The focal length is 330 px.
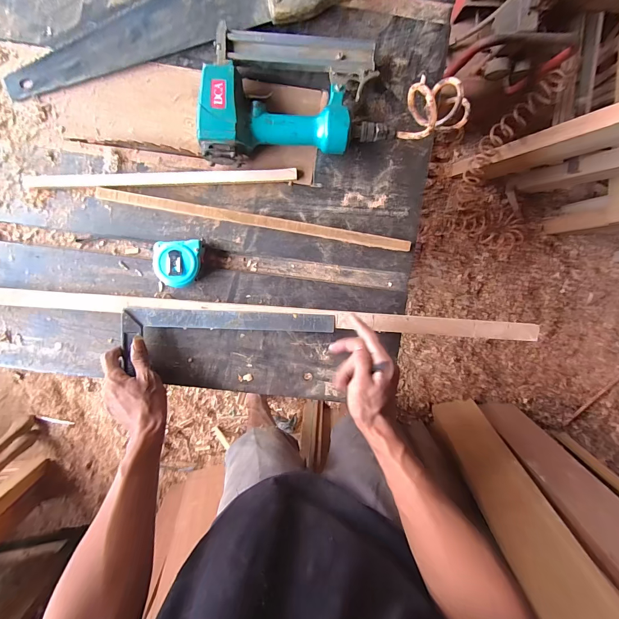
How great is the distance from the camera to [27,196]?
1.515 feet

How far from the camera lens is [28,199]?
463mm

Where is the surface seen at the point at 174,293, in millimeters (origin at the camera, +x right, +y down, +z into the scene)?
(-201, -24, 490)

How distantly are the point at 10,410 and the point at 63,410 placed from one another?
27.0 centimetres

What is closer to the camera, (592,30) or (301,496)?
(301,496)

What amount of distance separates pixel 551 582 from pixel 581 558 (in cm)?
9.0

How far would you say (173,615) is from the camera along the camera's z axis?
28.4 centimetres

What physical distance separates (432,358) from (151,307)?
1.030m

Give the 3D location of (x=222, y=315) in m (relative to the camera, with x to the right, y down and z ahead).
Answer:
(-0.126, 0.009, 0.478)

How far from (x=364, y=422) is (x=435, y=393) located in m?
0.933

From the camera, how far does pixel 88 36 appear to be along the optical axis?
0.443 meters

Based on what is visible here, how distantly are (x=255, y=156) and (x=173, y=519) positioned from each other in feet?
3.883

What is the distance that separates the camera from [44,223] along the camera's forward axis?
476mm

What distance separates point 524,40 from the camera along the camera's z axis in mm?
687

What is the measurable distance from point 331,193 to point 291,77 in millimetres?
167

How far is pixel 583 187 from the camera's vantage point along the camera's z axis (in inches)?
50.22

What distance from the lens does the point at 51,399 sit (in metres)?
1.278

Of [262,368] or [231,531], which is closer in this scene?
[231,531]

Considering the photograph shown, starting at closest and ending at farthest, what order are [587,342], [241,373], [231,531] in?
1. [231,531]
2. [241,373]
3. [587,342]

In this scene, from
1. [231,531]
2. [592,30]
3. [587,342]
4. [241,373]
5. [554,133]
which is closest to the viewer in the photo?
[231,531]

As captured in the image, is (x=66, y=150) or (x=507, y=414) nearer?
(x=66, y=150)

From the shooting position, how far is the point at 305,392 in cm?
52.1

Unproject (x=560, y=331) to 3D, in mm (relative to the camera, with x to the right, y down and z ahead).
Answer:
(952, 82, 1244)
